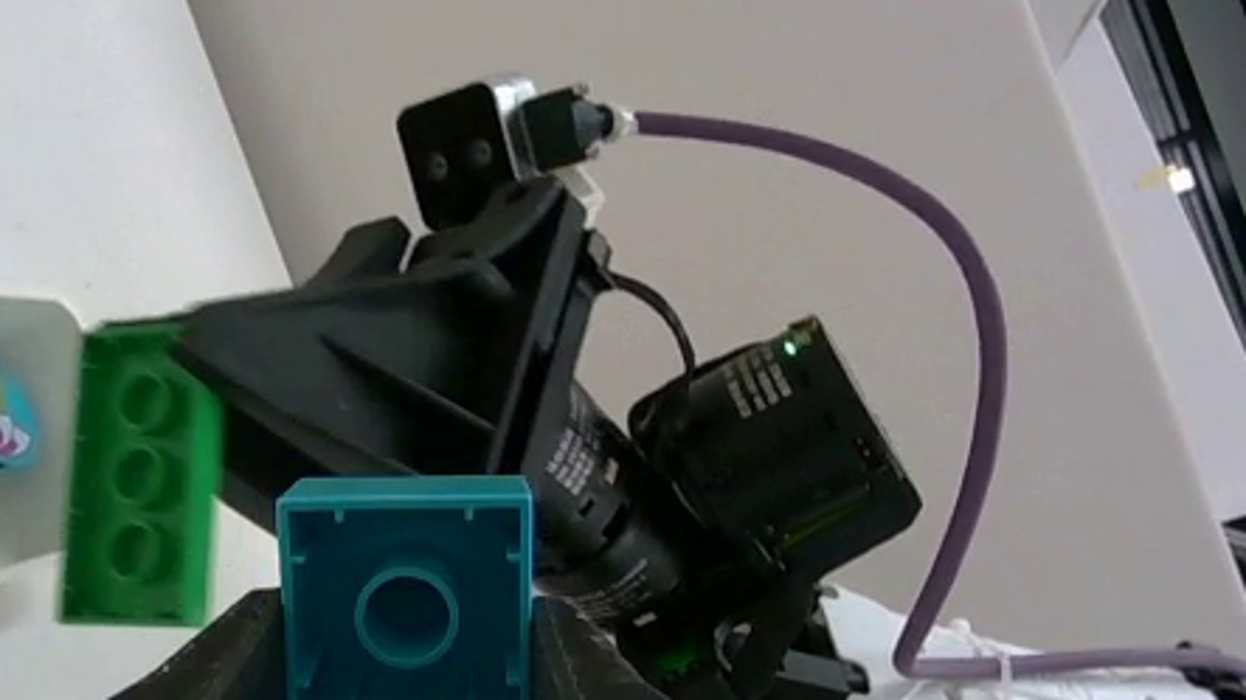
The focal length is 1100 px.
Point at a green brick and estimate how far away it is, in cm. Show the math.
Position in the image: (147, 423)
Edges: (132, 622), (159, 322)
Apparent span = sqrt((159 - 132)**2 + (622 - 322)**2) = 301 px
Actual span ~ 6.3 cm
Depth = focal length * actual span / apparent span = 1100 * 6.3 / 301 = 23.0 cm
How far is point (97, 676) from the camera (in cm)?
44.8
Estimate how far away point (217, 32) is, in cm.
86.0
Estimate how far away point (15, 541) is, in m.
0.422
